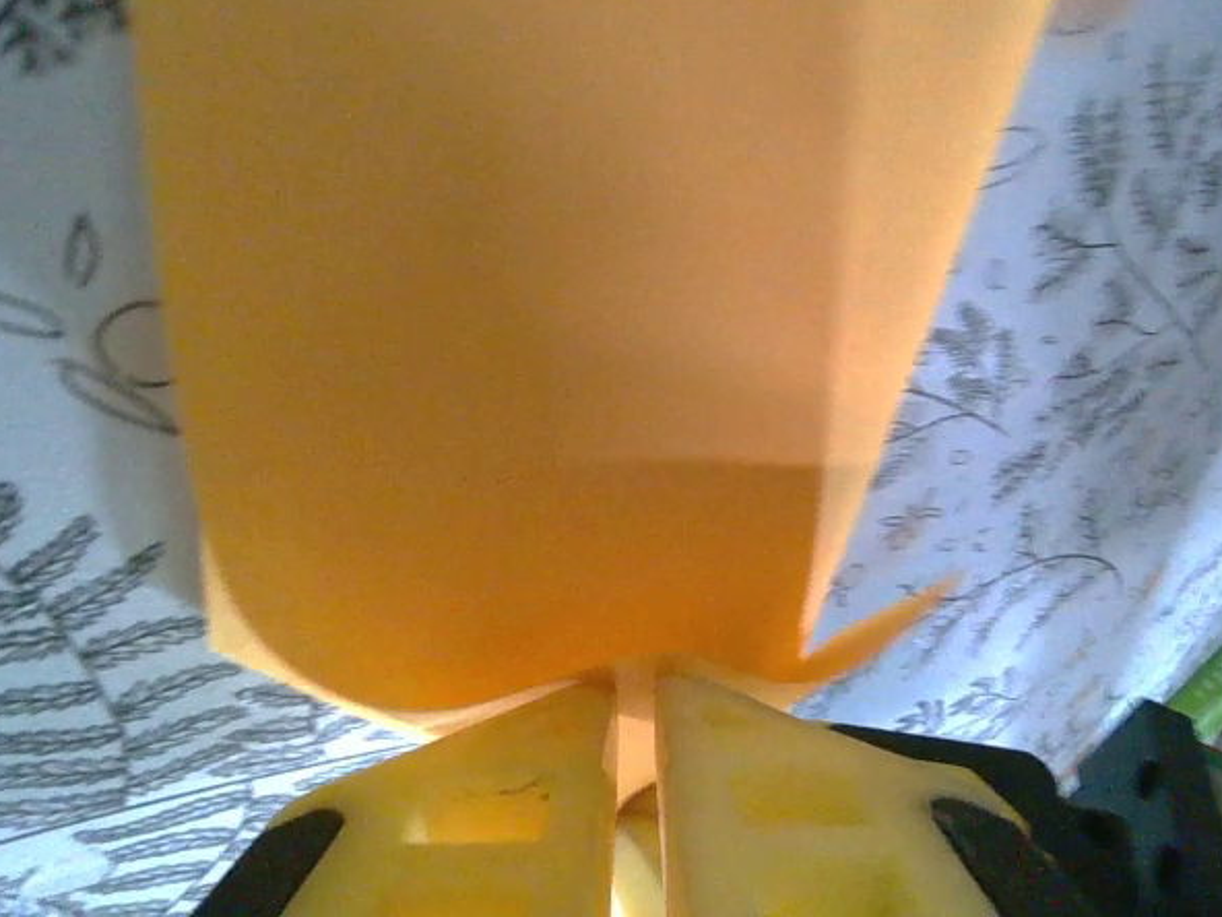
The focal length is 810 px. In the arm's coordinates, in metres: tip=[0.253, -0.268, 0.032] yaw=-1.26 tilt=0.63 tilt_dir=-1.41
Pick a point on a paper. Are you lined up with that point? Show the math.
Paper: pixel (533, 339)
Going straight down, the gripper lands at: (563, 634)
Gap right in the picture ~ -0.001 m
Gap up in the picture ~ 0.043 m
Picture right, in the arm's axes = (cos(yaw), sin(yaw)) = (cos(-1.26), sin(-1.26)) = (0.306, -0.952)
Picture up, in the arm's axes = (-sin(yaw), cos(yaw)) = (0.952, 0.306)
Move = gap right * picture right + gap up * picture up = -0.001 * (0.306, -0.952) + 0.043 * (0.952, 0.306) = (0.041, 0.014) m
New position = tip + move = (0.253, -0.268) + (0.041, 0.014) = (0.294, -0.254) m
Distance to move = sqrt(0.041**2 + 0.014**2) = 0.043 m
Lined up (within 0.02 m)? 0.043 >= 0.02, so no
